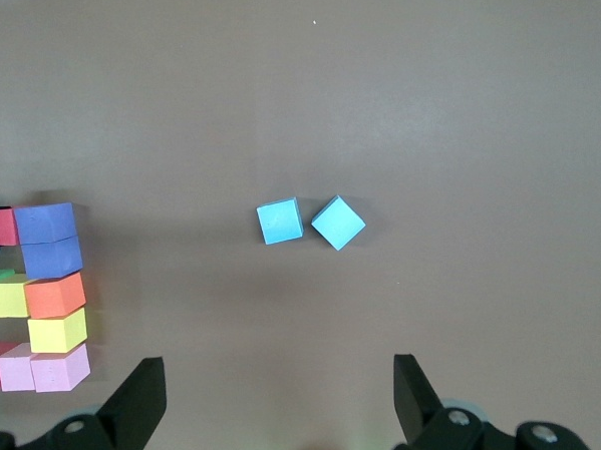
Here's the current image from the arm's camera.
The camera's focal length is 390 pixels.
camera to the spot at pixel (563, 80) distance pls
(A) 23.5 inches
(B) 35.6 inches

(A) 23.5 inches

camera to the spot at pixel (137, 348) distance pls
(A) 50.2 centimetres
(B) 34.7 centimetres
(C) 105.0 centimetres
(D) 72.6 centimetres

(D) 72.6 centimetres

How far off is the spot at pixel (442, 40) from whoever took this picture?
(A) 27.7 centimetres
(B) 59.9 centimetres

(B) 59.9 centimetres

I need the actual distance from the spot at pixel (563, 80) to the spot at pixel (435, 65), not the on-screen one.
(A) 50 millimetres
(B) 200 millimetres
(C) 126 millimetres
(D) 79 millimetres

(B) 200 millimetres

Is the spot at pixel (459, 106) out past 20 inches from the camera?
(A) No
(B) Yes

(B) Yes

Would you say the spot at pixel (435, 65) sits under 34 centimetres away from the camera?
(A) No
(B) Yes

(A) No

